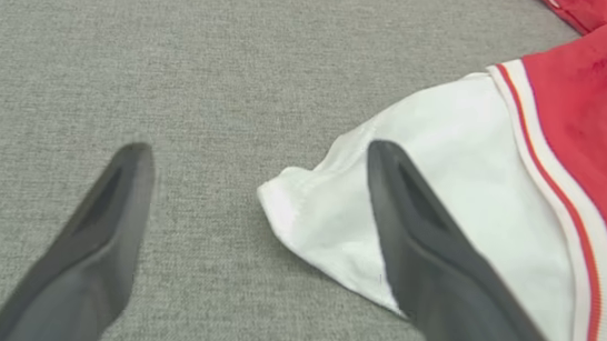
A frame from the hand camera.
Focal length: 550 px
Question: Hey, which is nearer the camera, the point at (48, 57) or the point at (31, 144)?
Answer: It looks like the point at (31, 144) is nearer.

Question: Need depth of the point at (225, 3) from the camera.
Answer: The camera is 29.3 cm from the point at (225, 3).

Question: From where this photo was taken, how far away is the point at (249, 126)?
Answer: Somewhere near 23.2 cm.

Question: Need depth of the point at (88, 306) from the camera.
Answer: I'd say 7.3 cm.

Question: Give me the direct distance from the point at (249, 126) to the point at (48, 57).
Answer: Roughly 10.4 cm.

Question: what depth is the point at (308, 101) at
Answer: It's about 24.8 cm away.

